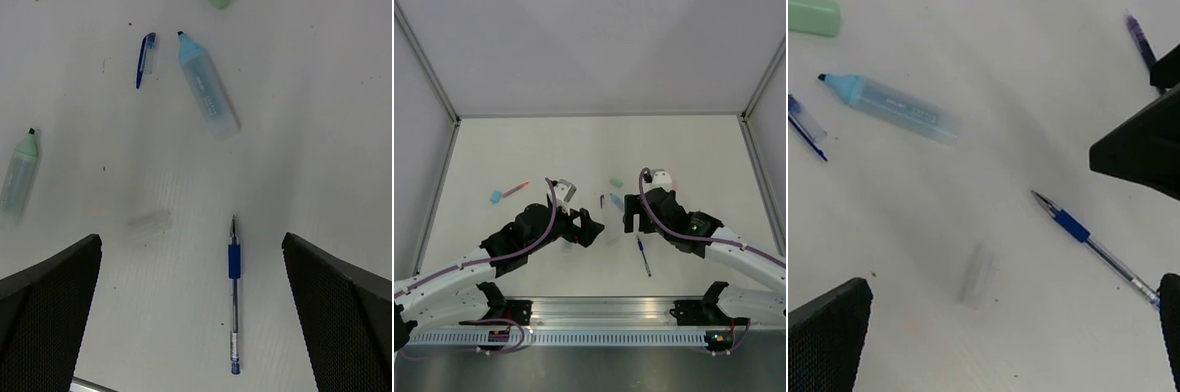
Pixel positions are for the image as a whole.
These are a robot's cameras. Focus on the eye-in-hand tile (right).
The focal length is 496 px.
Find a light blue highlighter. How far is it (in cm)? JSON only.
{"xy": [890, 109], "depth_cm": 34.2}
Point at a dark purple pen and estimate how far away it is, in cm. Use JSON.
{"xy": [1141, 40], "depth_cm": 46.7}
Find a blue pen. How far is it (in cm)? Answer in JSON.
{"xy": [1092, 245], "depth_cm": 37.6}
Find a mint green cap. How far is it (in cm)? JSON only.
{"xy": [807, 13], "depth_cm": 33.5}
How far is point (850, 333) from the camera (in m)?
0.13
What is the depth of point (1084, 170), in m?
0.40
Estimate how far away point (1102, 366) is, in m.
0.35
